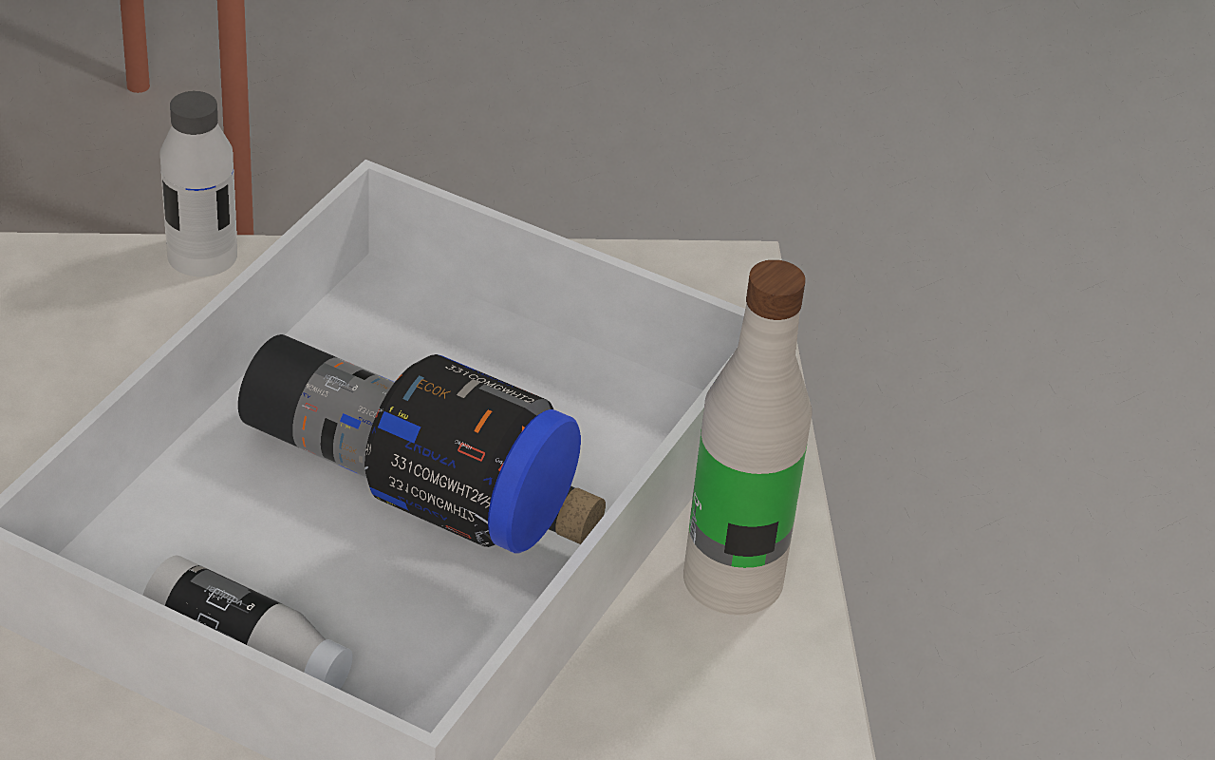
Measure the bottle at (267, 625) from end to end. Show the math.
Real span ≈ 12.3 cm
Opposite edges: (155, 572), (350, 665)
Span in the image = √((350 - 155)² + (665 - 572)²) = 216 px
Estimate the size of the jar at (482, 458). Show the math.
Real span ≈ 11.9 cm
Opposite edges: (378, 412), (565, 495)
Span in the image = √((565 - 378)² + (495 - 412)²) = 205 px
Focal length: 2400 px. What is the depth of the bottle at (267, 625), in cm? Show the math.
Distance from the camera = focal length · real span / span in the image = 2400 · 12.3 / 216 = 136.7 cm
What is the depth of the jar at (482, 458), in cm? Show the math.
Distance from the camera = focal length · real span / span in the image = 2400 · 11.9 / 205 = 139.3 cm
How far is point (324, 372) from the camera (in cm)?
144.4
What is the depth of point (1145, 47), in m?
3.19
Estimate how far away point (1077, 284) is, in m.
2.80
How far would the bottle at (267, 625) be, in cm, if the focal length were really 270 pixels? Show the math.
Distance from the camera = focal length · real span / span in the image = 270 · 12.3 / 216 = 15.4 cm
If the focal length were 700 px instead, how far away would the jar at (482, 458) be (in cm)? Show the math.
Distance from the camera = focal length · real span / span in the image = 700 · 11.9 / 205 = 40.6 cm
